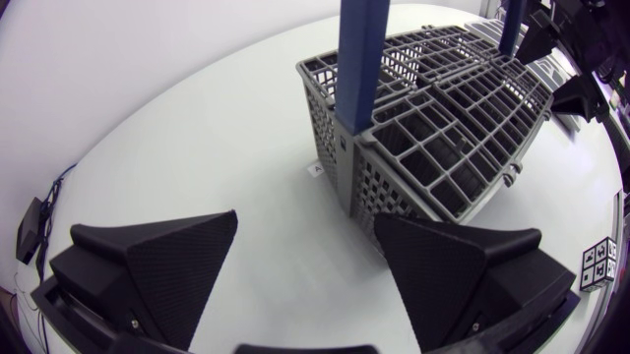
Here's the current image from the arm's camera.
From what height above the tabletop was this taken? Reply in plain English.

It's 0.201 m up.

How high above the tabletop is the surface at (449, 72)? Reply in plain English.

Its height is 0.119 m.

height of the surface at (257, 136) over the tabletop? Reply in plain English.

Its height is 0.000 m.

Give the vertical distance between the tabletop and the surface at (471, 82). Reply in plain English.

It's 0.118 m up.

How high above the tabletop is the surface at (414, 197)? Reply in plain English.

It's 0.114 m up.

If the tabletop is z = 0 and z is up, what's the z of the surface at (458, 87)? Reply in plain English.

Its height is 0.117 m.

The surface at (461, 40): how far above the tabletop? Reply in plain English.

It's 0.126 m up.

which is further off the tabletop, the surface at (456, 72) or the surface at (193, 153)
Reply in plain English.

It's the surface at (456, 72).

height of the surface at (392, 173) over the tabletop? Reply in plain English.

Its height is 0.112 m.

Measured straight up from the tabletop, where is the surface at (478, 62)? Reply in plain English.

Its height is 0.122 m.

